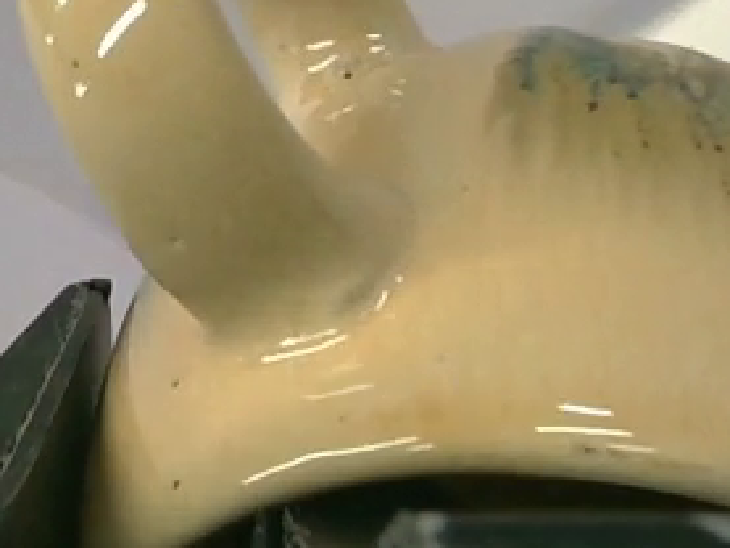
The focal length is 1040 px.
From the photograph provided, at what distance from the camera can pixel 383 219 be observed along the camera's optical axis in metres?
0.086

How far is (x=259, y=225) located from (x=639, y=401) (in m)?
0.030

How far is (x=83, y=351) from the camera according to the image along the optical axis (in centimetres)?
10.9

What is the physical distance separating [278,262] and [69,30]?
0.024 meters

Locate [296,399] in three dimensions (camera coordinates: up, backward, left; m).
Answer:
(-0.009, -0.080, 0.005)

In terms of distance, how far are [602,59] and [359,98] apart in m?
0.024

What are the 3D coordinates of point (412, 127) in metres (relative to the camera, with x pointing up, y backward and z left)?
(0.014, -0.098, -0.004)

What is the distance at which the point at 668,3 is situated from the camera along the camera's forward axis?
656 mm

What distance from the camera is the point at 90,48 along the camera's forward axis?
7.3 cm

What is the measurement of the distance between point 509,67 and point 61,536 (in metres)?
0.062

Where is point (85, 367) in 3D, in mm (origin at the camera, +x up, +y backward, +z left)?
(-10, -110, 30)

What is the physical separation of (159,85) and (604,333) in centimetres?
3.7

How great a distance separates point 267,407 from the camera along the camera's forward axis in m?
0.081

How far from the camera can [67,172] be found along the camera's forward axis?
68.1 cm

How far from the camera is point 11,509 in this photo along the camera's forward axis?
0.076 metres

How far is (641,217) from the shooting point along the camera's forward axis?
0.088 m

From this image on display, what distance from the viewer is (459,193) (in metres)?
0.089
